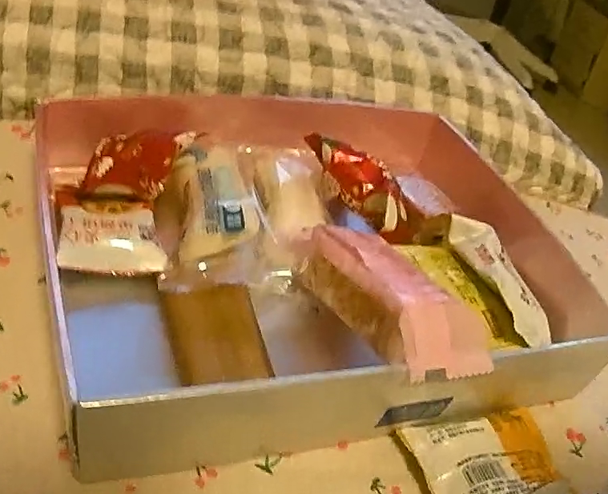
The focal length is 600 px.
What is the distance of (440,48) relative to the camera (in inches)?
17.77

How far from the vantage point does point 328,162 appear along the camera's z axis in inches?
12.35

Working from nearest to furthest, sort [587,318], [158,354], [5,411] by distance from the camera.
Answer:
1. [5,411]
2. [158,354]
3. [587,318]

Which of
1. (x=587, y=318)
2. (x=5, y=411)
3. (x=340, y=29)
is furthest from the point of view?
(x=340, y=29)

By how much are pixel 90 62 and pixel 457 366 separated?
28.2cm

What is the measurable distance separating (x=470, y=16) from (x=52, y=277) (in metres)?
2.37

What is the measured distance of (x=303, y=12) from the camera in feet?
1.37

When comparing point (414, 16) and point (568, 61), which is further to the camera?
point (568, 61)

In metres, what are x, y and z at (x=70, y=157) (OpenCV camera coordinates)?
(-0.125, -0.053, 0.309)

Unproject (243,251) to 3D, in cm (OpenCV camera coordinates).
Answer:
(-2.6, 0.2, 25.4)

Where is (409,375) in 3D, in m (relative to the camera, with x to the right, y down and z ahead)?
(0.036, 0.042, 0.195)

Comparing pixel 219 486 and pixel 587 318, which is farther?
pixel 587 318

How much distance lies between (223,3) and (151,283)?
235 mm

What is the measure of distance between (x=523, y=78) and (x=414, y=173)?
5.253 ft

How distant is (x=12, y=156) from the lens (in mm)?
312

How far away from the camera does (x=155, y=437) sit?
17.4 centimetres

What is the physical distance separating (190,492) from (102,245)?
0.381 feet

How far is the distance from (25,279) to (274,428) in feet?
0.44

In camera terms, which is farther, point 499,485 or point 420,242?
point 420,242

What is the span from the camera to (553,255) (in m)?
0.31

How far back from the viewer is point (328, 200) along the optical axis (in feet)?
1.05

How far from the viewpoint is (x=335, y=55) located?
0.40 m

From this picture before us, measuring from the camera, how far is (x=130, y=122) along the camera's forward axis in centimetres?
31.3
